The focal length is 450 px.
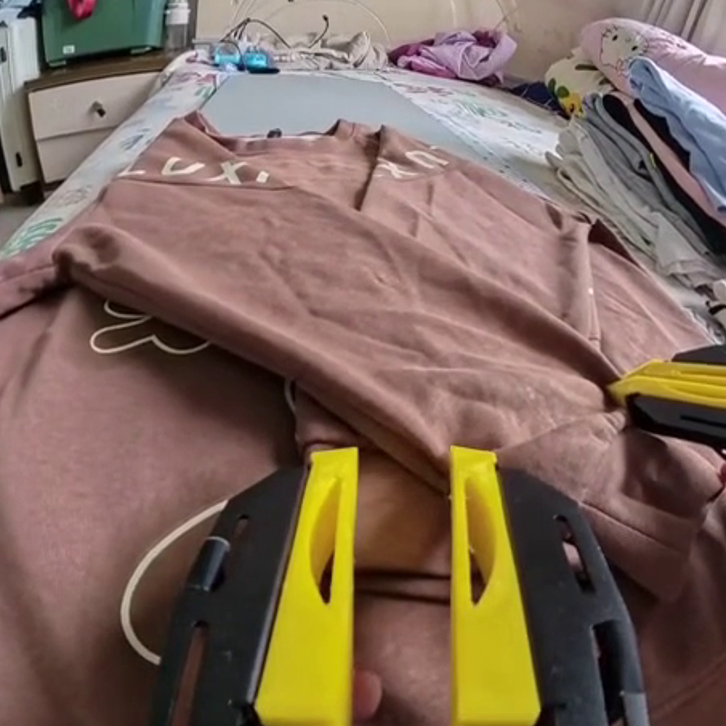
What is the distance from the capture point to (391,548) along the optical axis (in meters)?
0.152

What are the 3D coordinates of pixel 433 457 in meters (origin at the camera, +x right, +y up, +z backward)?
(0.027, -0.037, -0.171)

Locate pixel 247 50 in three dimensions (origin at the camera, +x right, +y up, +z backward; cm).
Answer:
(-38.7, 102.5, -127.7)

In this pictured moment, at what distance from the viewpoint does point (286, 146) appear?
1.660 ft

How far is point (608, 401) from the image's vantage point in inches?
8.88

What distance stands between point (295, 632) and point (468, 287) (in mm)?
250

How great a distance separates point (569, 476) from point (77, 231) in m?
0.349

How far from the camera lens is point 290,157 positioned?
484 millimetres

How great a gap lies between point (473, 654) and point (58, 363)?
0.781ft

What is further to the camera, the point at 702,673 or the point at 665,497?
the point at 665,497

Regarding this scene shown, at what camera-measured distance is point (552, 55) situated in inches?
68.40

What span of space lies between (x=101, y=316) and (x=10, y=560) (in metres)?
0.155

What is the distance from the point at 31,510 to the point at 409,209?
361 mm

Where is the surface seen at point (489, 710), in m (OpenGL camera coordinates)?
(0.018, -0.050, -0.051)

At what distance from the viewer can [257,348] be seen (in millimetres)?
205

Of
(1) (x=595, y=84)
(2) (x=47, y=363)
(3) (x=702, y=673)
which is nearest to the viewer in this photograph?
(3) (x=702, y=673)

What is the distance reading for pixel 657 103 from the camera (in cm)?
53.9

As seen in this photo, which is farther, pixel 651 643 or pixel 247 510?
pixel 651 643

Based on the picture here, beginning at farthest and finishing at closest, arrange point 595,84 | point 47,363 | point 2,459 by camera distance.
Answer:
point 595,84 > point 47,363 > point 2,459

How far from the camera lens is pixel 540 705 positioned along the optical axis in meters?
0.050

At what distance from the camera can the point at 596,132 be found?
24.32 inches

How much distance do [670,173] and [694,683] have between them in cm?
62.5

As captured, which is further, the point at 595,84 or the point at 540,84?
the point at 540,84
